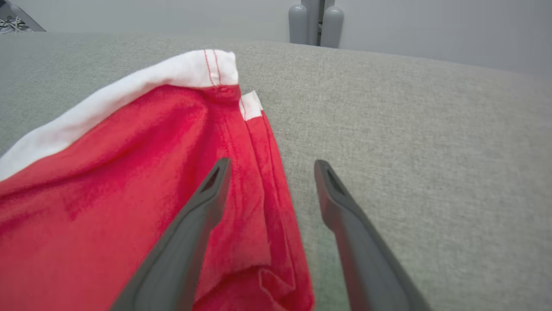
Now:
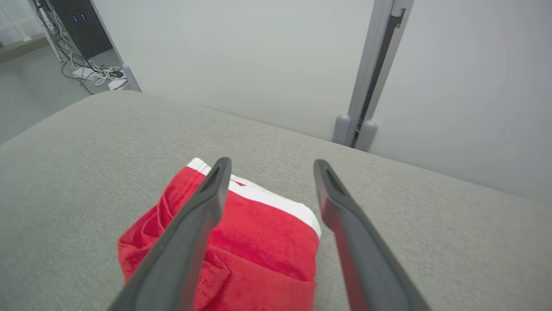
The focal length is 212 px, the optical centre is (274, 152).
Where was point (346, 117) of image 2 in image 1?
[301, 8]
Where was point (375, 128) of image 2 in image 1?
[341, 15]
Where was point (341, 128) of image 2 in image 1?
[296, 28]
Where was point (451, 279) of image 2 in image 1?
[442, 242]
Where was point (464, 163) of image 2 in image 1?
[457, 47]
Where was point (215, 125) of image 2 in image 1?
[74, 48]
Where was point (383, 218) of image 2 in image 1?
[323, 149]
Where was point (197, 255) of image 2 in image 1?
on the gripper
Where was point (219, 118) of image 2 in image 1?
[84, 36]
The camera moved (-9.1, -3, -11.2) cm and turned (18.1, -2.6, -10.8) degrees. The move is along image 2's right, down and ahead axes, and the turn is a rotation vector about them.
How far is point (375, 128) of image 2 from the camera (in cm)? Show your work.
Match in image 1: (341, 15)
Lens distortion: small
Corrected for the turn = (341, 15) rotated by (-18.1, 2.6, 10.8) degrees = (359, 108)
Shift in y = 108 - 128 = -20 px
Pixels from centre = 108 - 152 = -44 px
Depth = (focal length × move down - pixels from centre × move ahead) / shift = (212 × (-3) - (-44) × (-11.2)) / (-20) = (-636 - 492.8) / (-20) = -1128.8 / (-20) = 56.4 cm
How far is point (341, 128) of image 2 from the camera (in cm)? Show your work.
Match in image 1: (296, 28)
Lens distortion: small
Corrected for the turn = (296, 28) rotated by (-18.1, 2.6, 10.8) degrees = (317, 111)
Shift in x = 317 - 341 = -24 px
Pixels from centre = 317 - 274 = 43 px
Depth = (focal length × move right - pixels from centre × move ahead) / shift = (212 × (-9.1) - 43 × (-11.2)) / (-24) = (-1929.2 - (-481.6)) / (-24) = -1447.6 / (-24) = 60.3 cm
